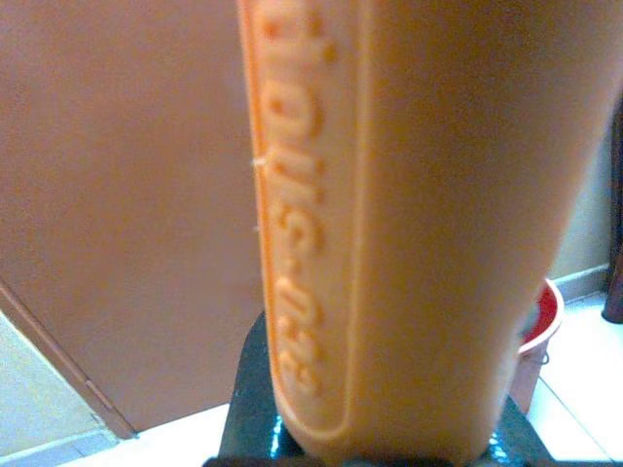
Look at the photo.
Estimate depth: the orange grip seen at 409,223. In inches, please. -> 2.0
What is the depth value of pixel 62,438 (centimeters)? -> 95.8
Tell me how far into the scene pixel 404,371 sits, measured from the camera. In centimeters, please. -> 6.0
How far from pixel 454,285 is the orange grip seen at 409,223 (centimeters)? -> 1.1
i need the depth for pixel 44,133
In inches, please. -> 24.6
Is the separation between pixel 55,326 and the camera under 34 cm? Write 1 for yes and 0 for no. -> 0
